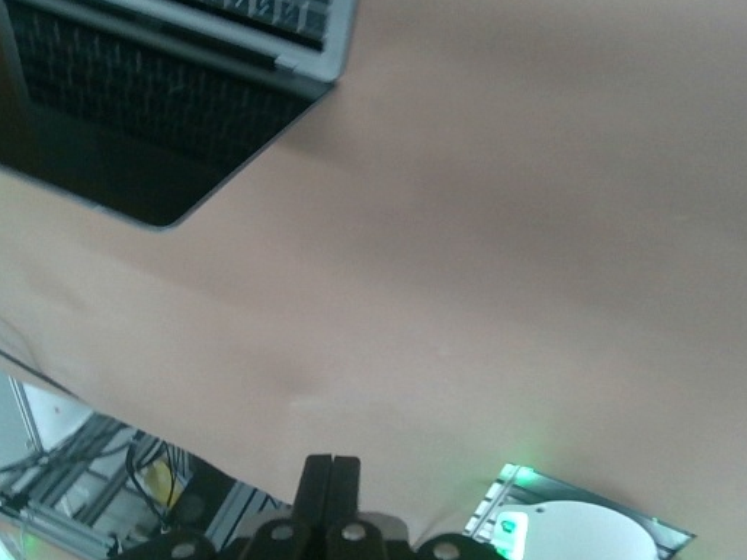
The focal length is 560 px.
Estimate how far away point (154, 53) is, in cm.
38.7
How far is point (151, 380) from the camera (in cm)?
71.4
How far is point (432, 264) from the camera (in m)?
0.471
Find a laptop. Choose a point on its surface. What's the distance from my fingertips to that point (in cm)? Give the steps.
Where the fingertips would meet: at (335, 490), depth ≈ 16.4 cm
Laptop: at (163, 54), depth ≈ 38.8 cm
Ahead = object depth − fingertip depth = 38.8 − 16.4 = 22.4 cm
Right of the fingertips ≈ -13.4 cm
Down from the fingertips ≈ -22.0 cm
Distance = √(ahead² + right² + down²) = √(22.4² + (-13.4)² + (-22.0)²) = 34.1 cm
